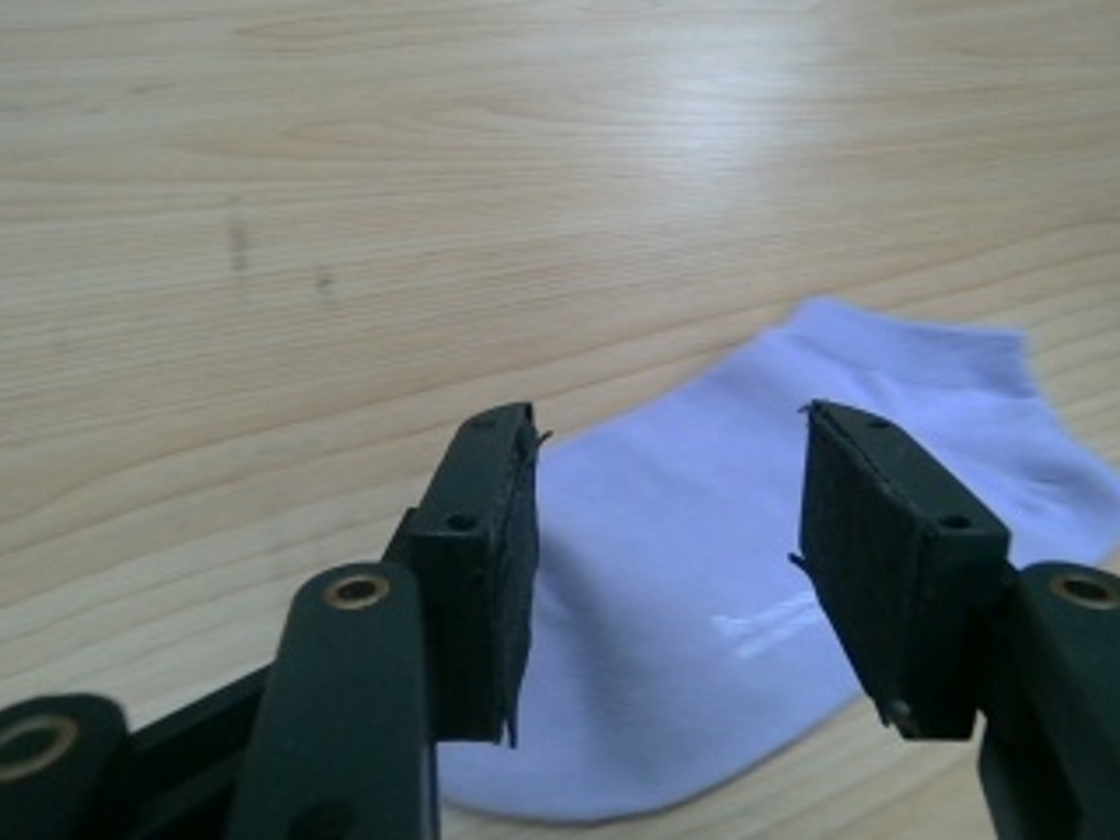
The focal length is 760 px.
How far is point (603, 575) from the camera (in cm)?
16.4
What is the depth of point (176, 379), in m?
0.18
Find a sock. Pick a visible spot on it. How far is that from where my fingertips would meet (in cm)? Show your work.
Where the fingertips would meet: pixel (656, 470), depth: about 11.4 cm
Sock: pixel (687, 673), depth: about 15.5 cm
Forward = object depth - fingertip depth = 15.5 - 11.4 = 4.1 cm
Right of the fingertips: about 1.0 cm
Down from the fingertips: about 4.4 cm
Straight-line distance = sqrt(forward^2 + right^2 + down^2) = sqrt(4.1^2 + 1.0^2 + 4.4^2) = 6.1 cm
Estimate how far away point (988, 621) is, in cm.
7.3
